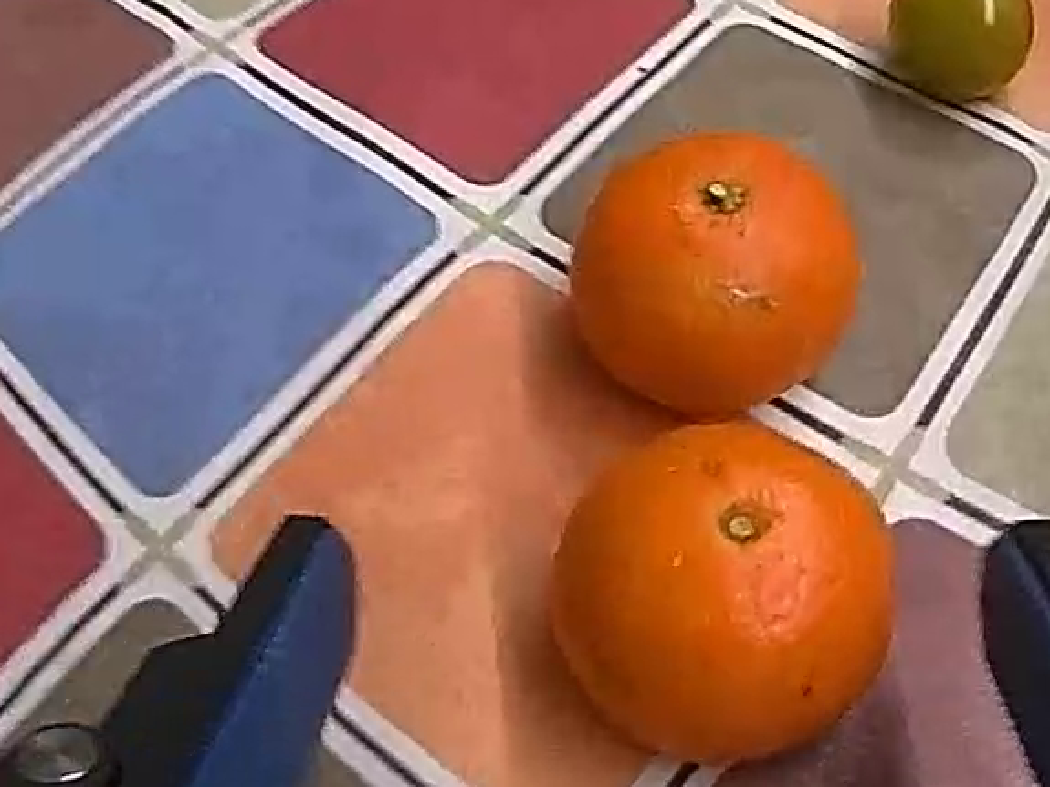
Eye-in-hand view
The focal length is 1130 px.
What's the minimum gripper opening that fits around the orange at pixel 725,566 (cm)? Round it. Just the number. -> 4
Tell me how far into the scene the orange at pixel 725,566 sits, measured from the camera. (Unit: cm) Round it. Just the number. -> 11
